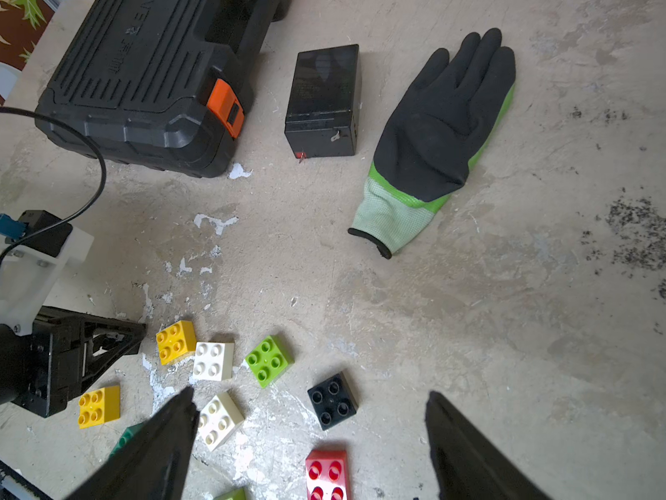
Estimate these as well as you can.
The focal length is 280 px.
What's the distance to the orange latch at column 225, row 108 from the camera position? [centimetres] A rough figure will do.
30cm.
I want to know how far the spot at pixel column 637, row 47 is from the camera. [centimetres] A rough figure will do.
30cm.
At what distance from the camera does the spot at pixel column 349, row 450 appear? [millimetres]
244mm.
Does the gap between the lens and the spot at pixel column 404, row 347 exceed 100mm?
Yes.
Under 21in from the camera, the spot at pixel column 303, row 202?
Yes.
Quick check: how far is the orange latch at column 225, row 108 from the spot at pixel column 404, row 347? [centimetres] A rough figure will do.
30cm.
